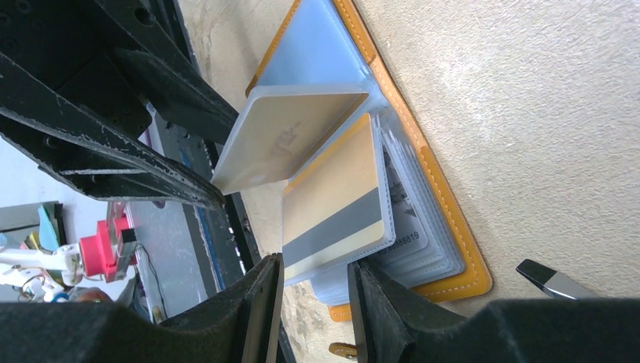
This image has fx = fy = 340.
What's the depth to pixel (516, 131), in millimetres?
roughly 107 mm
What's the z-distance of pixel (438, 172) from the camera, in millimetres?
roughly 130 mm
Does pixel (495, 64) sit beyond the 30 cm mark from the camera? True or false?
false
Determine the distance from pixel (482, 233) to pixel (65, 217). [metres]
roughly 2.882 m
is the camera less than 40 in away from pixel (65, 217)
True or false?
false
